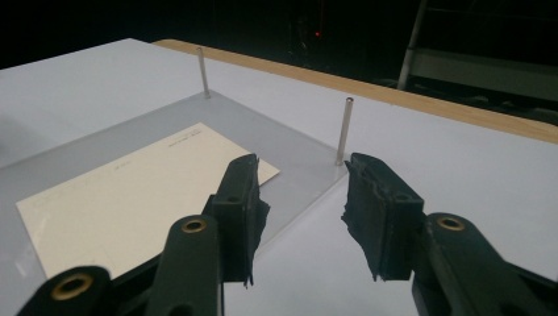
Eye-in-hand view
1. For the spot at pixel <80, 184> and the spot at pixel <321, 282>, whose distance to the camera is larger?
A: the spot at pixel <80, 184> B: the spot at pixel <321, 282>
A
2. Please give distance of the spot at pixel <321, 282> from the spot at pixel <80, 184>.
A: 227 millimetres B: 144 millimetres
A
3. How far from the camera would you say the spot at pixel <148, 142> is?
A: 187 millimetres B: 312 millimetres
B
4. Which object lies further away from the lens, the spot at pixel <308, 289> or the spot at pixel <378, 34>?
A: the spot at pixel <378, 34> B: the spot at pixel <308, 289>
A
